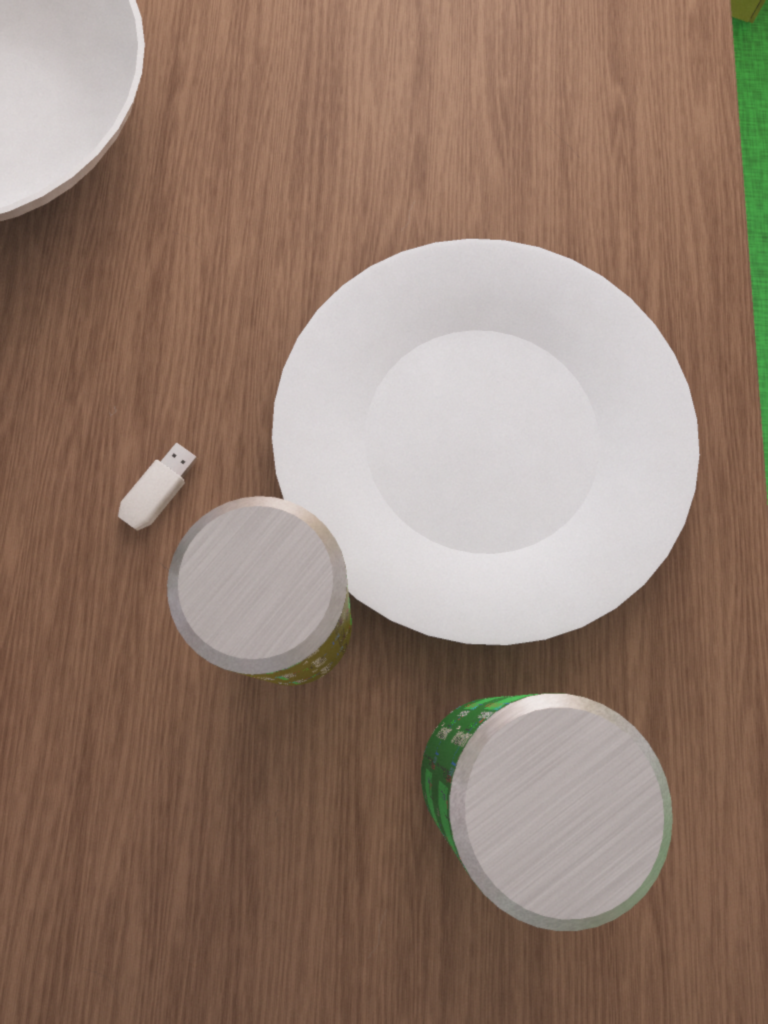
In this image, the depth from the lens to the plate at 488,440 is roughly 15.0 inches.
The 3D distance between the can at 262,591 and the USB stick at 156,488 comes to 6.2 inches.
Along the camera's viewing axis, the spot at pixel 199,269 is 15.8 inches out.
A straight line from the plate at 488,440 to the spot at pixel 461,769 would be 7.3 inches long.
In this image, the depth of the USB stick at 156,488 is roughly 14.4 inches.
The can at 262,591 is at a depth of 9.1 inches.
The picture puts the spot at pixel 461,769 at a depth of 9.2 inches.
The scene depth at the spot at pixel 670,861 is 13.4 inches.
